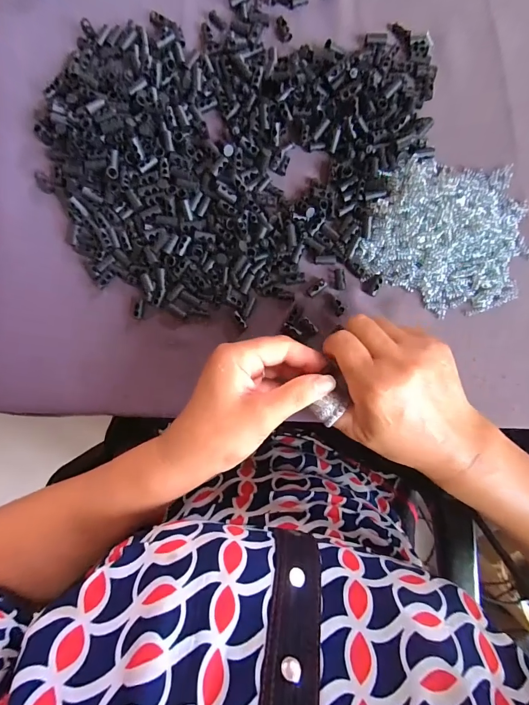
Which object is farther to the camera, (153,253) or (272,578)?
(153,253)

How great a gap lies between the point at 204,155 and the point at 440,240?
217 millimetres

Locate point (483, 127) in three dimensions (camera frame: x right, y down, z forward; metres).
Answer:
(0.192, -0.197, 0.315)

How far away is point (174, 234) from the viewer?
1.017 ft

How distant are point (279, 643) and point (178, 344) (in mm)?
232

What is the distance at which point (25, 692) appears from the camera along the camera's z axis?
15.4 cm

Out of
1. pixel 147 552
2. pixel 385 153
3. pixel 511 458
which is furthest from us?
pixel 385 153

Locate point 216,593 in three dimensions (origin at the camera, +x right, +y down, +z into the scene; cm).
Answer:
(-2.7, 13.4, 20.0)

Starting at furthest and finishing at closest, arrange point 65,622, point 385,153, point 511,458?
point 385,153, point 511,458, point 65,622

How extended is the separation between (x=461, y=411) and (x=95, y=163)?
357 millimetres

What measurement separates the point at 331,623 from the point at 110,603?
12.3cm

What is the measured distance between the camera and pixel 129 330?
13.03 inches

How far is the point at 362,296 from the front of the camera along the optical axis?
1.048 feet

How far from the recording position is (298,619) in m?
0.200

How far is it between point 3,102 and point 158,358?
0.891 ft

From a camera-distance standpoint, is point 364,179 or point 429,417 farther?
point 364,179

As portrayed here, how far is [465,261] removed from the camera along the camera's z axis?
307 mm

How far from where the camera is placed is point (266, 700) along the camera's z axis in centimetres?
17.0

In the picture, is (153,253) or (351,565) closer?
(351,565)

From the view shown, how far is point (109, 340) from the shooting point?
334 mm

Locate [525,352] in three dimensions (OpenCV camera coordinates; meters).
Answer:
(0.228, 0.000, 0.314)

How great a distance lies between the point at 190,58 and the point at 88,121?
107 mm

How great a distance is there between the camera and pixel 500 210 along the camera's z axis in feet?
0.995
